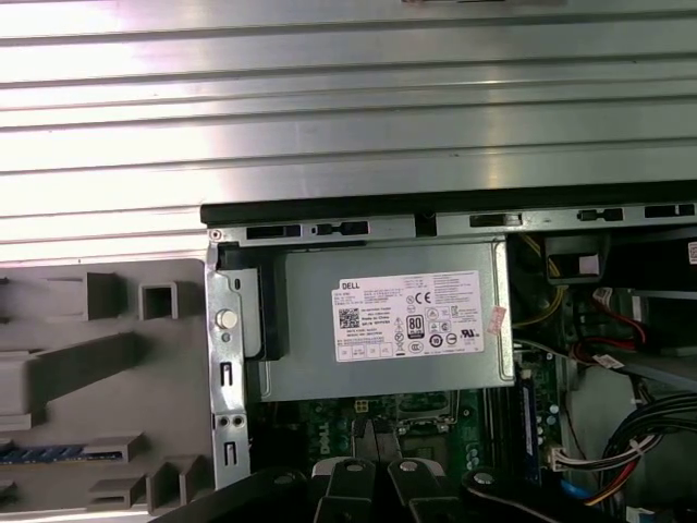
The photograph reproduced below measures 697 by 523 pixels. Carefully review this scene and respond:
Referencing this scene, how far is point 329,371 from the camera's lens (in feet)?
0.730

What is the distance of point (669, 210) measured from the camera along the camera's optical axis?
22.0 centimetres

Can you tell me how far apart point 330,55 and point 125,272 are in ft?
0.877

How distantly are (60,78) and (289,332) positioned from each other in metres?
0.347

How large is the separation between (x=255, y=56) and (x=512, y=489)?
39.9 centimetres

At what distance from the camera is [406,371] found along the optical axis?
0.223 meters

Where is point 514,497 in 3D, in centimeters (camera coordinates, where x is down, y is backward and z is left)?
(4.9, -9.1, -3.5)

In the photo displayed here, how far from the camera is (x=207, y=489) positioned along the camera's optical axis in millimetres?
365

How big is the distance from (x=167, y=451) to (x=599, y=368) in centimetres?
38.4

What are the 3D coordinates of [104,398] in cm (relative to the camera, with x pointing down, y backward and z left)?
(11.4, -36.8, 21.1)

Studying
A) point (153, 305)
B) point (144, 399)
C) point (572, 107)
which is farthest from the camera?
point (572, 107)

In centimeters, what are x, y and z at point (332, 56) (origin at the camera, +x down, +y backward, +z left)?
(-19.2, -39.1, 1.5)

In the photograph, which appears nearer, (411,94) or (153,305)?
(153,305)

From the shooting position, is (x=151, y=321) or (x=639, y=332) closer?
(x=639, y=332)

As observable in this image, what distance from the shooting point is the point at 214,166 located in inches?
15.13

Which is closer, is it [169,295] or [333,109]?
[169,295]

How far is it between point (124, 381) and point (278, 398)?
219 mm

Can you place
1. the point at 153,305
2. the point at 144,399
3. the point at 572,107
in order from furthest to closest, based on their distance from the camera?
the point at 572,107
the point at 144,399
the point at 153,305

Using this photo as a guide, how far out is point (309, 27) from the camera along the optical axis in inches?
15.39

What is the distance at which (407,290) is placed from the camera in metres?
0.224

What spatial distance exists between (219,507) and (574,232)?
20.9 cm

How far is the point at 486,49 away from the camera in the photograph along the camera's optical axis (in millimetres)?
394

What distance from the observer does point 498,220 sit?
0.217 metres
